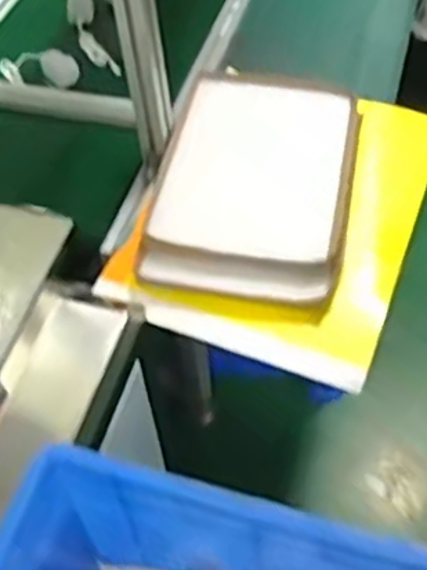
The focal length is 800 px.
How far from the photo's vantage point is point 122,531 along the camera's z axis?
33.11 inches

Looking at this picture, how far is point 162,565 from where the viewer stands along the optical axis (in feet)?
2.87

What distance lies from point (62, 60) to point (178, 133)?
0.27 m

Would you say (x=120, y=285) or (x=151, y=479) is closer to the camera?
(x=151, y=479)

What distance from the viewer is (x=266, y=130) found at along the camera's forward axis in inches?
45.17

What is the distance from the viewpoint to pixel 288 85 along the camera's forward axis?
1.18m

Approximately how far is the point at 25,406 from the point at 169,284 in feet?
2.55

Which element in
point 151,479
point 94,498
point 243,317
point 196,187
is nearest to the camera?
point 151,479

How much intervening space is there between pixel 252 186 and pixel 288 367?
27.4cm

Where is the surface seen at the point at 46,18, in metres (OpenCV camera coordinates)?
(-0.303, -0.480, 1.388)

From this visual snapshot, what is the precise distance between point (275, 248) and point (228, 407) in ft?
2.64

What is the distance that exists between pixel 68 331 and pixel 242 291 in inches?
31.69

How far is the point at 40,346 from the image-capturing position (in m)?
1.69

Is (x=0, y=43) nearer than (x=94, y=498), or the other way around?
(x=94, y=498)

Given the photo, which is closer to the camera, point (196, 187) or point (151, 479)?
point (151, 479)

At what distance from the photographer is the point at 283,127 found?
1.15 metres

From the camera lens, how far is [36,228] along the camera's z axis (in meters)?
1.07

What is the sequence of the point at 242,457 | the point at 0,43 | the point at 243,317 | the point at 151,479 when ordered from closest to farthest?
the point at 151,479 < the point at 243,317 < the point at 0,43 < the point at 242,457

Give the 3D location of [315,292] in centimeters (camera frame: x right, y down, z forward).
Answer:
(12.4, 0.8, 97.9)

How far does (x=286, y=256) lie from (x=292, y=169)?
17.1 centimetres

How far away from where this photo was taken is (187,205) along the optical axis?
1067 mm

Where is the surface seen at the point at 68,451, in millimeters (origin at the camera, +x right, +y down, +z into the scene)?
(-130, 147, 738)

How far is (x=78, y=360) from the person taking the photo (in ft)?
5.66
